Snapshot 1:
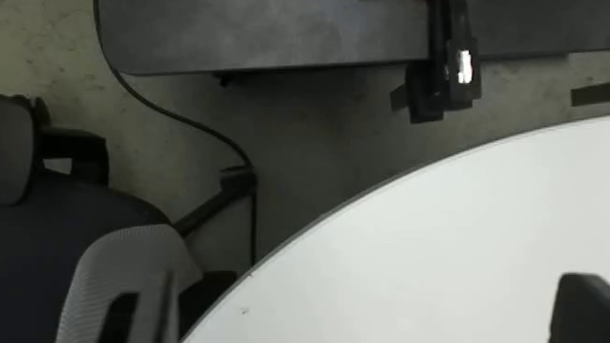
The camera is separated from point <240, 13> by 0.431 m.
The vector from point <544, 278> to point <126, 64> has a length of 0.318 m.
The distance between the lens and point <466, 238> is 0.490 m.
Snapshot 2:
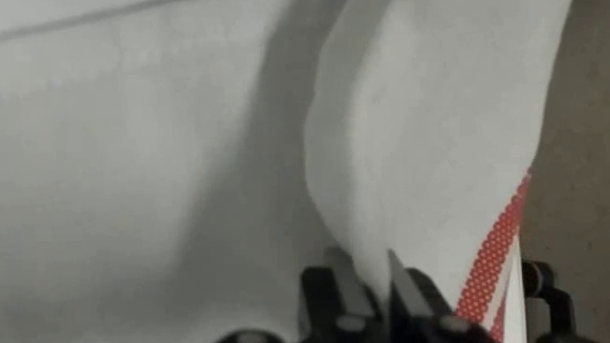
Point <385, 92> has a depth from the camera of 0.176 m.
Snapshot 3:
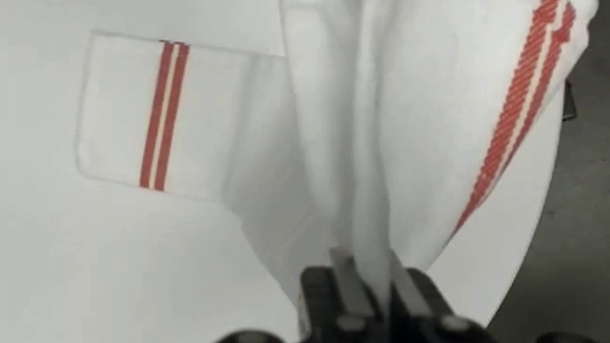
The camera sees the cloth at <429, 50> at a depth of 0.182 m.
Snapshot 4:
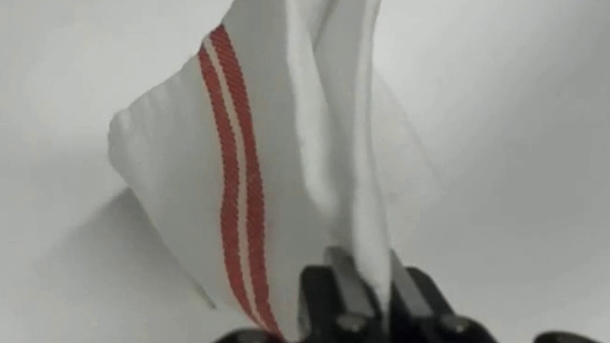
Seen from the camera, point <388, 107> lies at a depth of 0.508 m.
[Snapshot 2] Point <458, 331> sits 0.130 m from the camera.
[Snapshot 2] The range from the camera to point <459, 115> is 0.189 m.
